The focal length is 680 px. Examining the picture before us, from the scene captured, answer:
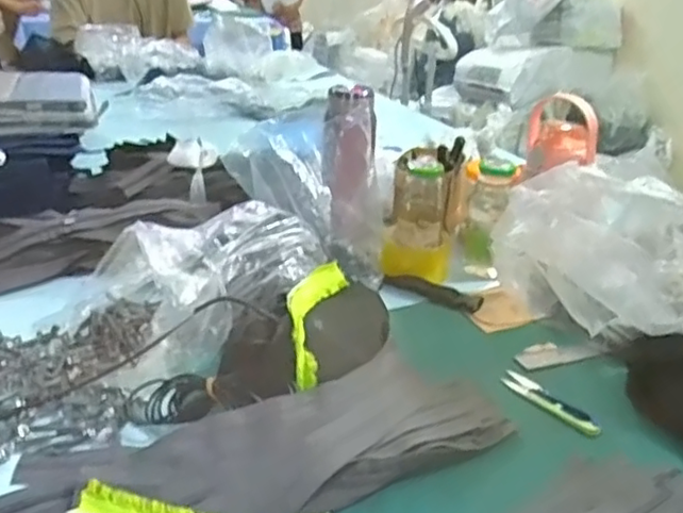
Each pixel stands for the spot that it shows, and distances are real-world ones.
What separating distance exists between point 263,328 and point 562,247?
31.8 cm

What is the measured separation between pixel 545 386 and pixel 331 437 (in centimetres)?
27.2

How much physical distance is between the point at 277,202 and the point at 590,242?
0.436 meters

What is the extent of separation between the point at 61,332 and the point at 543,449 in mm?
522

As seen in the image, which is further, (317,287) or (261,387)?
(317,287)

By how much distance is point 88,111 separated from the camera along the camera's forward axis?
1323 mm

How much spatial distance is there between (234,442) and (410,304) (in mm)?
369

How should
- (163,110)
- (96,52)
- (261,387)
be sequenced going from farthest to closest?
1. (96,52)
2. (163,110)
3. (261,387)

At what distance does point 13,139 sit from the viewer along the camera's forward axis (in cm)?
106.6

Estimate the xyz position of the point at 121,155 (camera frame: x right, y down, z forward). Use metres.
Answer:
(-0.366, -0.167, 1.129)

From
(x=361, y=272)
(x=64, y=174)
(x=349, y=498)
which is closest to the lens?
(x=349, y=498)

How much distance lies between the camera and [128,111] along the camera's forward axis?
62.96 inches

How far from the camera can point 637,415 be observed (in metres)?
0.706

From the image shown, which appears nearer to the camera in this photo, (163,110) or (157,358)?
(157,358)

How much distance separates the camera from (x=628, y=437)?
2.161ft

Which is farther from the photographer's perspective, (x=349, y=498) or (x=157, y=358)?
(x=157, y=358)

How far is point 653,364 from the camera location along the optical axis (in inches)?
27.94

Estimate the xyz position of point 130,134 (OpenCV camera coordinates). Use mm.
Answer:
(-501, -289, 1609)

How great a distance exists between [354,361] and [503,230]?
228 mm

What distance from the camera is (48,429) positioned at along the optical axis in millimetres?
632

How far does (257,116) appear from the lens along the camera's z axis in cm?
170.7

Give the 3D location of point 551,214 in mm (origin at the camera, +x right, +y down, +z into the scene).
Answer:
(218, -44, 702)

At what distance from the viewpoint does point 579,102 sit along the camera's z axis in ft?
3.008
